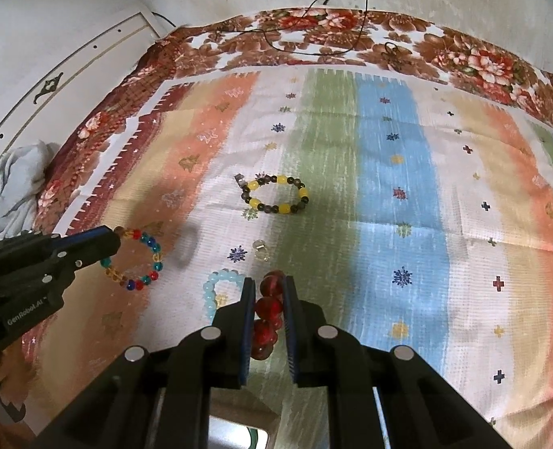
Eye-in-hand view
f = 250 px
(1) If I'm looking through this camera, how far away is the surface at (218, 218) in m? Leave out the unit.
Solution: 0.318
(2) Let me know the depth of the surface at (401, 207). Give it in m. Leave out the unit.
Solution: 0.287
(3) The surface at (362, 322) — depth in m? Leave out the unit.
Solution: 0.225
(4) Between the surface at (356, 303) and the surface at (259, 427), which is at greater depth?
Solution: surface at (356, 303)
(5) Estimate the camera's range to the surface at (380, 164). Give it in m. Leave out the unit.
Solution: 0.327
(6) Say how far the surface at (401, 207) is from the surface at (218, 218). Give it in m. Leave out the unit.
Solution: 0.236
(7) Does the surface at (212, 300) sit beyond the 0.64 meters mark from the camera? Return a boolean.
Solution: false
